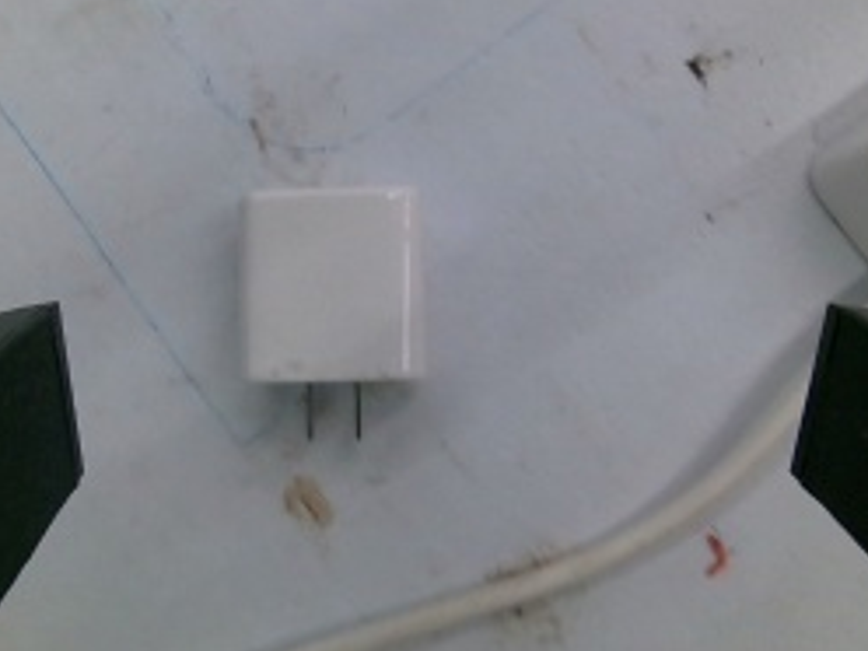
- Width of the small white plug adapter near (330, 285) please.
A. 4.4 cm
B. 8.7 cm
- A
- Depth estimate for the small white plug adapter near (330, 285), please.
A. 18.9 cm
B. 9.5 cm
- A
